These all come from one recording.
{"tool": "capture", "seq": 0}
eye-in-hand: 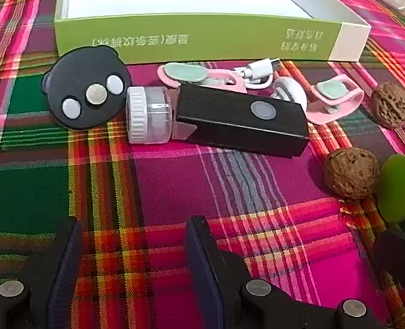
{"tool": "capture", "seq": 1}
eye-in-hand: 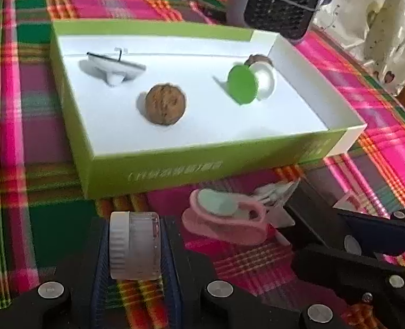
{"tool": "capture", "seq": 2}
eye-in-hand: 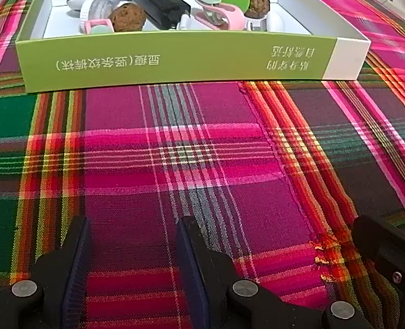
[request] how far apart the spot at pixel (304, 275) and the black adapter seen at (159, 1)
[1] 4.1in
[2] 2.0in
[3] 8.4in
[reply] [3]
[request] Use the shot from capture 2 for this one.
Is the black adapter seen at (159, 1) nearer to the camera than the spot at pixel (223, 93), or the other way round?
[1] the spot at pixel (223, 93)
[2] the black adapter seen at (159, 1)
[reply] [1]
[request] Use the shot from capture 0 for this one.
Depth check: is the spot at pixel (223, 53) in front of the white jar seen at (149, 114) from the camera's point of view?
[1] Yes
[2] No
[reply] [2]
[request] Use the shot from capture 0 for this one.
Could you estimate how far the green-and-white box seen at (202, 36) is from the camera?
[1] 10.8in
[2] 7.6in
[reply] [2]
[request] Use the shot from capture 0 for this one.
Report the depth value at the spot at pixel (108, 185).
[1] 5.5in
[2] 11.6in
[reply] [1]
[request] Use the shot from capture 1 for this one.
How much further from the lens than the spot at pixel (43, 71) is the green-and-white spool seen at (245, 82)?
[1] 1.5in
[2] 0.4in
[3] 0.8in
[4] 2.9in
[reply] [1]
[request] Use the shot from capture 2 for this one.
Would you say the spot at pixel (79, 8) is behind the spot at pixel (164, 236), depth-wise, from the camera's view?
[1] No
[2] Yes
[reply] [2]
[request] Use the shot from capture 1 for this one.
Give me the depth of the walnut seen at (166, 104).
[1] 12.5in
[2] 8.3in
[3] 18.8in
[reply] [2]
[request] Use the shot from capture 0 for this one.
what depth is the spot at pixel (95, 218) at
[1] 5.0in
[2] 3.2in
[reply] [1]
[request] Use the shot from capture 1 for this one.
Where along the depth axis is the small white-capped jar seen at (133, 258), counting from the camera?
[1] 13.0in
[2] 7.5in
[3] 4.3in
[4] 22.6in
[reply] [3]
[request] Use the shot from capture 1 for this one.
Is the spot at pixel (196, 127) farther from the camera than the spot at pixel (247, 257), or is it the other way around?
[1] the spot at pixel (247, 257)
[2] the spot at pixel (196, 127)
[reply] [2]
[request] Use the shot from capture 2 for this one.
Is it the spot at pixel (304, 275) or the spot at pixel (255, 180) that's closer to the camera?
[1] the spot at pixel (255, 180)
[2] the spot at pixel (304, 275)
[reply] [2]
